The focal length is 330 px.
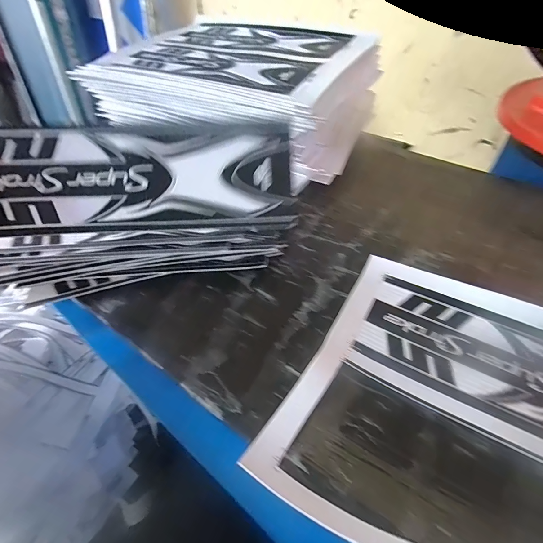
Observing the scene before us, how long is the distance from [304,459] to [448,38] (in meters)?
0.940

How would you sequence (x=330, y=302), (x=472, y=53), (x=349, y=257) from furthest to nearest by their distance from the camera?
(x=472, y=53), (x=349, y=257), (x=330, y=302)

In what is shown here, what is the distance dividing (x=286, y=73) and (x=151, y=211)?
23.6 centimetres

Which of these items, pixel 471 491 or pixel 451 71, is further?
pixel 451 71

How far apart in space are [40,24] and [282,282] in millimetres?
1667

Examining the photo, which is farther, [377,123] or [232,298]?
[377,123]

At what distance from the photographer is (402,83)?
853 mm

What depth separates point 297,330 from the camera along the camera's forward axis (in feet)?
0.957

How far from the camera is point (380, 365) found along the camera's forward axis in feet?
0.868

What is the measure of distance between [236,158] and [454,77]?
799 mm

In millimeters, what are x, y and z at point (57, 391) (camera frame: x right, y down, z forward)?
(-358, 200, 544)

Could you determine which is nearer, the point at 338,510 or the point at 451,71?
the point at 338,510

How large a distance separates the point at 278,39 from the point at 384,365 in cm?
45.9

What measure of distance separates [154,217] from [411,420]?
252mm

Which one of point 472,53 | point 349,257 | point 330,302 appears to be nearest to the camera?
point 330,302

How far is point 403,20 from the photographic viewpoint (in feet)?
2.576

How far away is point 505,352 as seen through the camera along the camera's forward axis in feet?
0.875

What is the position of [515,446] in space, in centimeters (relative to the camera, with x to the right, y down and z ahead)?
(16.7, 12.0, 22.3)

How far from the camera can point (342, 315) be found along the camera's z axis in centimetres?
29.2

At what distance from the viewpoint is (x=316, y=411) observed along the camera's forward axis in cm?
24.3

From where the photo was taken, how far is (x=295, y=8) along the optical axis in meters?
0.892

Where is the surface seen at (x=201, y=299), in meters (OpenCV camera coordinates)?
(-0.070, 0.028, 0.326)

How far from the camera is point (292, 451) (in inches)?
8.93
